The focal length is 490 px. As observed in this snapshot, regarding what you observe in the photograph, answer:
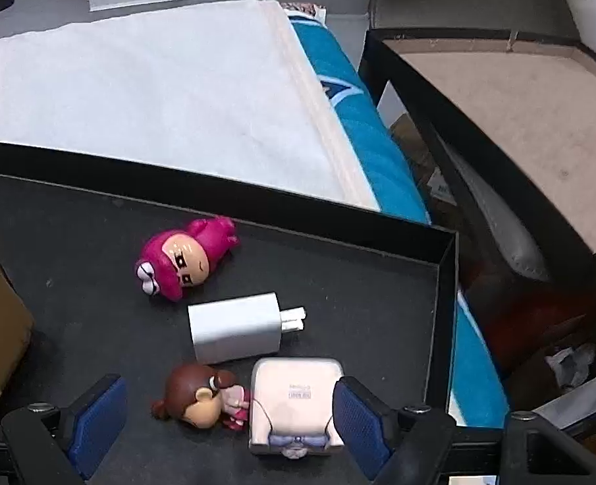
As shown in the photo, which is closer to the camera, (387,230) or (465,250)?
(387,230)

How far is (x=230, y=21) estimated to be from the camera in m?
0.512

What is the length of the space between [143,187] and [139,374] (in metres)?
0.136

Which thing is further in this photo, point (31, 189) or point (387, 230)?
point (31, 189)

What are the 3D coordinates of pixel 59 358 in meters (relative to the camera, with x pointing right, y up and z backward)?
(-0.140, -0.069, -0.260)

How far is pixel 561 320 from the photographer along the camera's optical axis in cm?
55.2

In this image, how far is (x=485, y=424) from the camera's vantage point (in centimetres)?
26.2

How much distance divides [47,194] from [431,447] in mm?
348

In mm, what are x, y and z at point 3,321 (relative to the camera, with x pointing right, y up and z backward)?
(-153, -41, -221)

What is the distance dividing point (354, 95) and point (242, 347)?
0.280 meters

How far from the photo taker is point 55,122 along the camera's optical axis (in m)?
0.393

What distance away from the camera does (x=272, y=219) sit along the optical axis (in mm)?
327

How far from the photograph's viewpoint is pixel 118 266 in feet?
1.000

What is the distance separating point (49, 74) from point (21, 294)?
0.897ft

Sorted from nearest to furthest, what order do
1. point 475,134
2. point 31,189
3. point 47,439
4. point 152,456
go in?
point 47,439 → point 152,456 → point 31,189 → point 475,134

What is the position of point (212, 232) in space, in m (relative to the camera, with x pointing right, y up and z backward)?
(-0.052, 0.006, -0.294)

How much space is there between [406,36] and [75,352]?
0.490 meters

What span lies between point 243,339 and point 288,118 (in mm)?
218

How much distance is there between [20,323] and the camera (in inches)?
9.28

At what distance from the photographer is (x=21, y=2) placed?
1.527m

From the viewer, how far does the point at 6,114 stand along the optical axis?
1.311 ft

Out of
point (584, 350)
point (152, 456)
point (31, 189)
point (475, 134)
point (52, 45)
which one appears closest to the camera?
point (152, 456)

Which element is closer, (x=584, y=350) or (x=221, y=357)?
(x=221, y=357)
